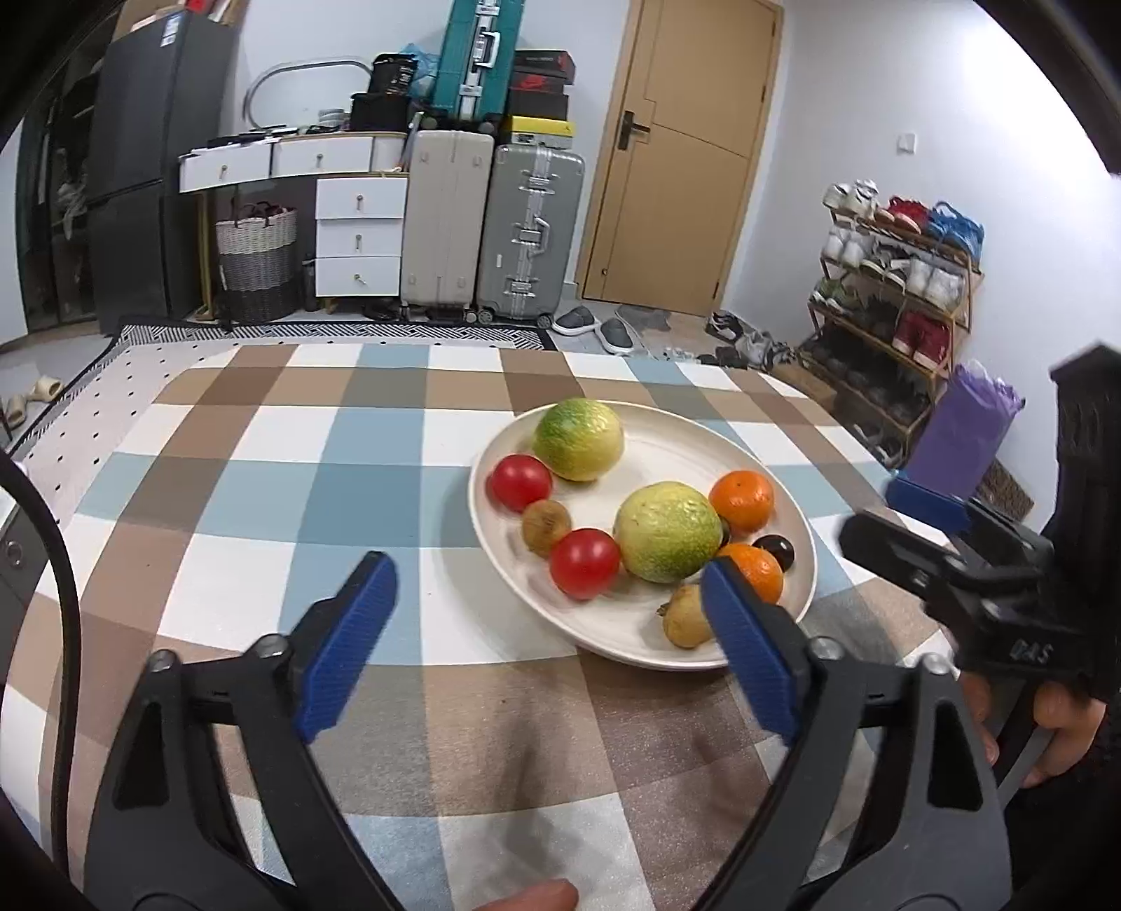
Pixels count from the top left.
the small brown fruit or the cream plate farther away:
the cream plate
the red tomato width:
3.2 centimetres
farther target (the red tomato, the checked tablecloth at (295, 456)):
the checked tablecloth
